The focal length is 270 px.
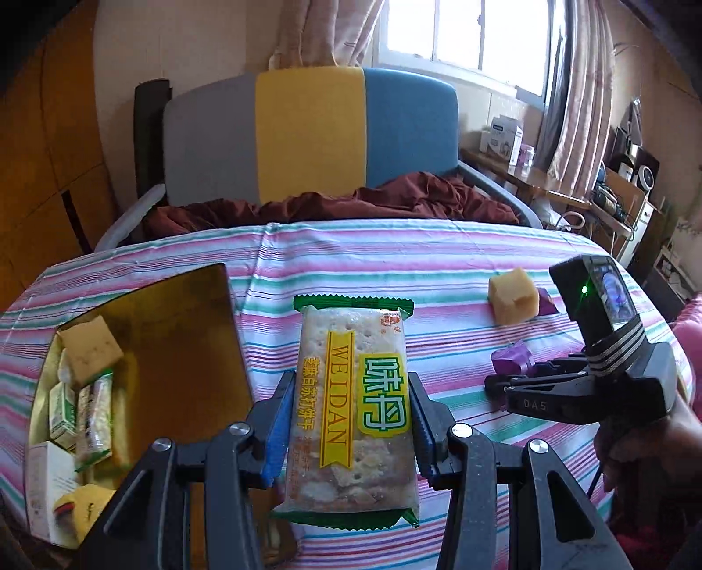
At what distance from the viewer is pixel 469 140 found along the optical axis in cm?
111.8

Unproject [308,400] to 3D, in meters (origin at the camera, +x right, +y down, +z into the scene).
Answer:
(-0.016, 0.037, 0.100)

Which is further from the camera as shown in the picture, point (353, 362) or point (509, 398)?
point (509, 398)

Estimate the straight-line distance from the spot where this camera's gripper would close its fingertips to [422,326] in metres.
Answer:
0.18

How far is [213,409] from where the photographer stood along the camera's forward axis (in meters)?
0.21

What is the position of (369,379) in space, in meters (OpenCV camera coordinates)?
(0.008, 0.029, 0.105)

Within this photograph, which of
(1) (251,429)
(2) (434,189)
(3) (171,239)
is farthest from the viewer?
(2) (434,189)

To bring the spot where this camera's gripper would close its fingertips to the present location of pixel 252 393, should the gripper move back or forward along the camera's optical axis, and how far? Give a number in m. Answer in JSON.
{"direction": "forward", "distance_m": 0.034}

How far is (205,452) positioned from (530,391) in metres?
0.19

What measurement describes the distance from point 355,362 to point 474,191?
29.78 inches

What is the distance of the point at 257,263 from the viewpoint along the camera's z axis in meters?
0.35

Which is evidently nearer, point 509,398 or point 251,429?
point 251,429

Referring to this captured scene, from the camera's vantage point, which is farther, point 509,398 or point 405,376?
point 509,398

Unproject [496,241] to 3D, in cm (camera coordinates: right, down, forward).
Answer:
(28.0, -12.3, 44.5)

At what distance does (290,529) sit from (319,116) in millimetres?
1004

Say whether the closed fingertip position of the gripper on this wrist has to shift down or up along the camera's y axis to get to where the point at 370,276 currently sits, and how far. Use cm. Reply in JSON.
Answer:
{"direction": "up", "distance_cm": 7.4}

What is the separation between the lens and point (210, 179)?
795 millimetres

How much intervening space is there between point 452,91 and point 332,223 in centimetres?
87.7

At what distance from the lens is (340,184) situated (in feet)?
2.91

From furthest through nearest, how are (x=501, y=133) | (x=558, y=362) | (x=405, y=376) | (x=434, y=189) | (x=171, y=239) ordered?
(x=501, y=133) > (x=434, y=189) > (x=171, y=239) > (x=558, y=362) > (x=405, y=376)

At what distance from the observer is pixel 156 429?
18.2 cm

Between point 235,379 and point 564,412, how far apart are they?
263mm

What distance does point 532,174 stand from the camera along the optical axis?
3.124ft

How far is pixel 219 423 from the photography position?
197 millimetres

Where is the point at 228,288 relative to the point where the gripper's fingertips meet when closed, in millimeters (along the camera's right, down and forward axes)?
(-115, -52, 108)

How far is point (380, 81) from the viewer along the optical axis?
702 millimetres

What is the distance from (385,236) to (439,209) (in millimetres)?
277
